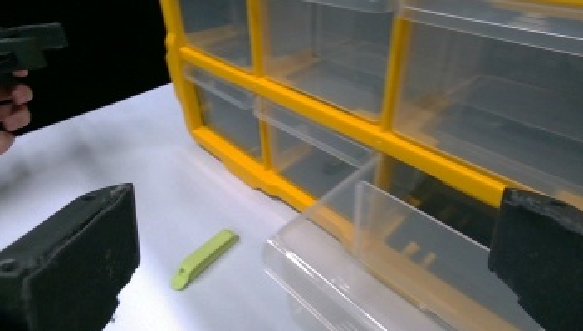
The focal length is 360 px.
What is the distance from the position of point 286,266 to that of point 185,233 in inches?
7.10

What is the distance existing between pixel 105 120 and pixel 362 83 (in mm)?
415

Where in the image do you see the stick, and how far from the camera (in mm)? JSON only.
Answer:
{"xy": [201, 260], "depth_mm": 288}

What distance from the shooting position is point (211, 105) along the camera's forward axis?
0.385 metres

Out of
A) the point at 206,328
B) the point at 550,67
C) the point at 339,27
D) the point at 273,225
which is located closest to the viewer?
the point at 550,67

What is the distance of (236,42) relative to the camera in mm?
294

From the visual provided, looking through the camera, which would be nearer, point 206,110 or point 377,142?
point 377,142

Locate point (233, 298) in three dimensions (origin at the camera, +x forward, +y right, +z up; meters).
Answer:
(0.269, -0.044, -0.100)

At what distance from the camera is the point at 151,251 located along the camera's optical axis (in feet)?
1.013

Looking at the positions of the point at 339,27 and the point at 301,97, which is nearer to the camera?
the point at 339,27

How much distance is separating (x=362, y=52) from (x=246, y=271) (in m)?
0.186

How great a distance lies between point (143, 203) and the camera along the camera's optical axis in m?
0.359

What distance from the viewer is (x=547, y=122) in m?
0.157

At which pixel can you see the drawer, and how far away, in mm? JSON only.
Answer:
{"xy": [391, 260], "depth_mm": 236}

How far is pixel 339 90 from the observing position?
0.239 meters

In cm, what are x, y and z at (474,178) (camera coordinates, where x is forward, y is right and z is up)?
(18.9, 9.4, -0.7)

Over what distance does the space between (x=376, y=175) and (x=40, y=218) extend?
0.328 meters

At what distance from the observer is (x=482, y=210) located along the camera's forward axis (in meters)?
0.206

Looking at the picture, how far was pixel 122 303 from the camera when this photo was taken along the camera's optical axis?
269 millimetres
